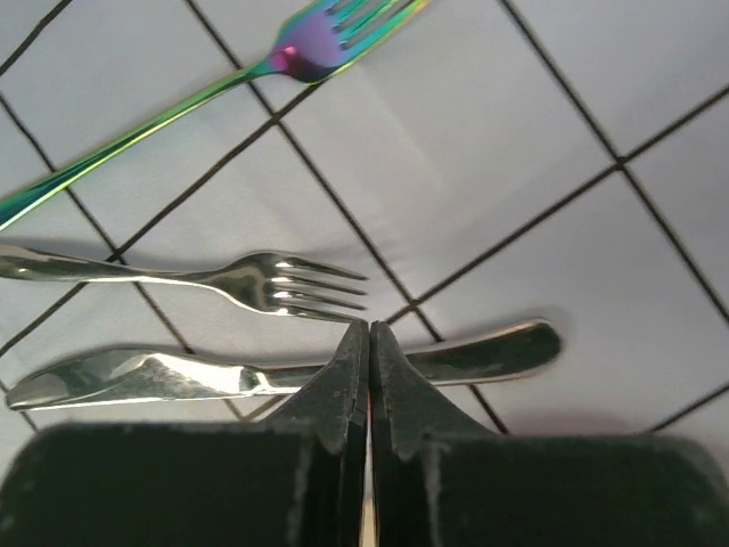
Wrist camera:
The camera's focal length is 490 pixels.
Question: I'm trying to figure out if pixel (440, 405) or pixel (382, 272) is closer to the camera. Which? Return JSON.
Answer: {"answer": "pixel (440, 405)"}

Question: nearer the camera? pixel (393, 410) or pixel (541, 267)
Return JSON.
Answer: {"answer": "pixel (393, 410)"}

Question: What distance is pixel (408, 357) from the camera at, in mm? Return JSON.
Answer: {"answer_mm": 176}

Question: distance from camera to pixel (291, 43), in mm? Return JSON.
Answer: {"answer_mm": 166}

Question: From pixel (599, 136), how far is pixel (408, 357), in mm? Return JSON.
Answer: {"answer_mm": 97}

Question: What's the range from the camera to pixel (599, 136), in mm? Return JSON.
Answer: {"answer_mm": 155}

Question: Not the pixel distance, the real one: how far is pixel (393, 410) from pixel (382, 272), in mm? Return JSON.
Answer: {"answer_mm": 98}

